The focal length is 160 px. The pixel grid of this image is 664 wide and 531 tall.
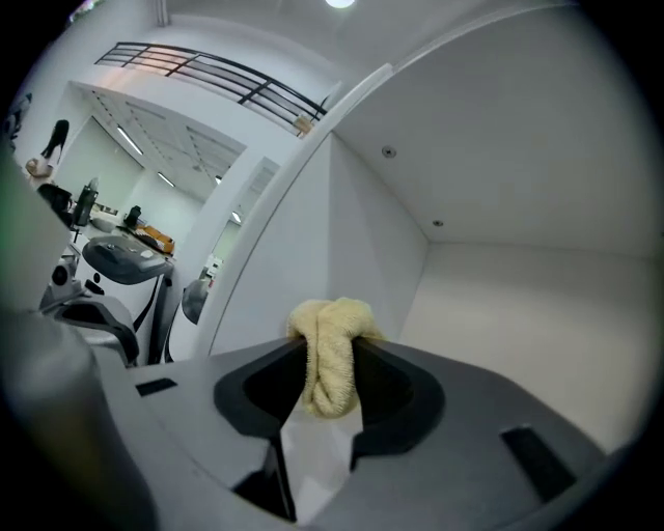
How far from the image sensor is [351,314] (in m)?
0.096

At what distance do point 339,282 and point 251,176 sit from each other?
5.779 ft

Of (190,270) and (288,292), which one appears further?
(190,270)

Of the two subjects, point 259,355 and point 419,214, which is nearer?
point 259,355

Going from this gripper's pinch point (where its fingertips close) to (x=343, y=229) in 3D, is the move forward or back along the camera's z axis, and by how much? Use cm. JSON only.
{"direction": "forward", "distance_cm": 4.3}

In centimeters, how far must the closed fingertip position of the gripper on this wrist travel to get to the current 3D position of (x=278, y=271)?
6.0

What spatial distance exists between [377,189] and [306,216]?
0.097 metres

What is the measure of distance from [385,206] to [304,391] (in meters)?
0.197

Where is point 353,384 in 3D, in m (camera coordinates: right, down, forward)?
(0.013, 0.076, 0.082)

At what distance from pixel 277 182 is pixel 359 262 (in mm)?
109

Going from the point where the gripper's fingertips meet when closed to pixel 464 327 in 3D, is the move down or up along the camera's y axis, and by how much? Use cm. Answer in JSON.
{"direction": "down", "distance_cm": 3.2}

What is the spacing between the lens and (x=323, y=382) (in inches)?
3.27

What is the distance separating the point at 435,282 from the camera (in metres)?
0.219

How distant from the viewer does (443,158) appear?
4.19 inches

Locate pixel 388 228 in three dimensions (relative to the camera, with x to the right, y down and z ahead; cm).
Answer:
(6.9, -4.2, 18.4)

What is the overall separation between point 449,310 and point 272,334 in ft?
0.739

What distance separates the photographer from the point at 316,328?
96mm

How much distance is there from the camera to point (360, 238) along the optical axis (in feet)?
0.528

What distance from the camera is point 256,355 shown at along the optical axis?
0.063m

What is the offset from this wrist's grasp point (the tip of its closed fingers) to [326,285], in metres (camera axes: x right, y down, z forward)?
(0.001, -0.032, 0.037)

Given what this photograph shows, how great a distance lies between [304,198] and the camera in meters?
0.126

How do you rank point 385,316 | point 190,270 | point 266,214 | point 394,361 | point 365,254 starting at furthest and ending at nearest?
point 190,270, point 385,316, point 365,254, point 266,214, point 394,361

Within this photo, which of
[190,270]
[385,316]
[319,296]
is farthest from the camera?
[190,270]

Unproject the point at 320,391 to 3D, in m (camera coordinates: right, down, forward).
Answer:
(-0.008, 0.083, 0.083)

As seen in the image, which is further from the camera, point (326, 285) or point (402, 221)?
point (402, 221)

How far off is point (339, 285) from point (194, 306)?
926 millimetres

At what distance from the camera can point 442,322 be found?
7.31 inches
